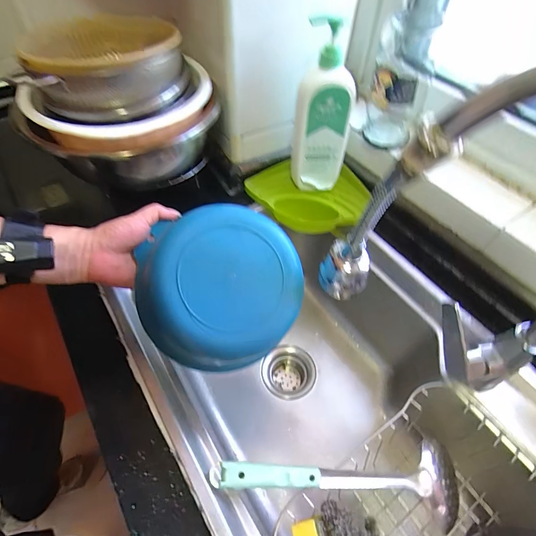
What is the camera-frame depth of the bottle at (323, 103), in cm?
55.4
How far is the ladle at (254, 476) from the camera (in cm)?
39.1
